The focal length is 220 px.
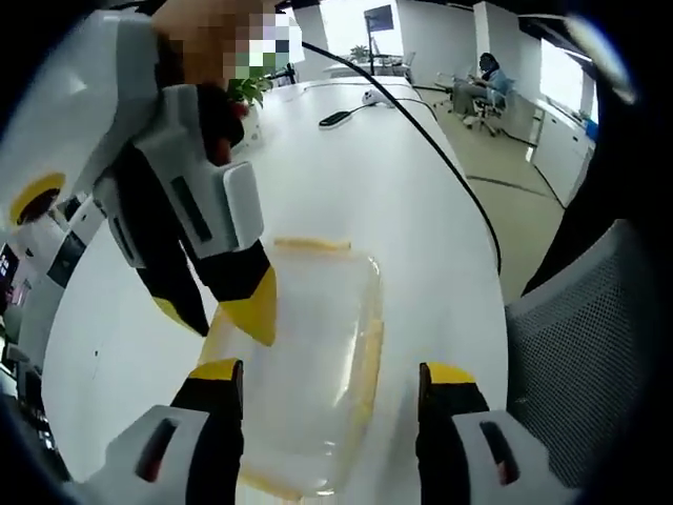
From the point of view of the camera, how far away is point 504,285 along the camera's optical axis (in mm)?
979

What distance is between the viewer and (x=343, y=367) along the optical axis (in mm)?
180

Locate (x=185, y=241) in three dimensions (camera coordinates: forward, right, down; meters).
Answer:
(0.075, -0.059, -0.007)

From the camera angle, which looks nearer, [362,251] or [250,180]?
[250,180]

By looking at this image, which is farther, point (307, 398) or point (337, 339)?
point (337, 339)

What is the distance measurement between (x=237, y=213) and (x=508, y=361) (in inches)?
10.34

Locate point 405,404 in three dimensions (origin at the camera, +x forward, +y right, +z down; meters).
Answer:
(0.152, 0.060, 0.122)

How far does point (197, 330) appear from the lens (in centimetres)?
12.7

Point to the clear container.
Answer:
(305,368)

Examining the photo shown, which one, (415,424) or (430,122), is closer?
(415,424)

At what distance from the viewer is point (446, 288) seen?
0.686 feet

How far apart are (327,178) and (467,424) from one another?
36.1 cm

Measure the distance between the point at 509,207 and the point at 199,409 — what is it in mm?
1955

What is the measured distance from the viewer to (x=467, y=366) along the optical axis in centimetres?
15.9

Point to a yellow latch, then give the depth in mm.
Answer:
[368, 352], 185 mm

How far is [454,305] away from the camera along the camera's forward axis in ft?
0.646

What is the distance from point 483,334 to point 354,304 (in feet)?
0.444

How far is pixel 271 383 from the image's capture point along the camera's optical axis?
177 mm

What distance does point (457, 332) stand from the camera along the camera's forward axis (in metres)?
0.180
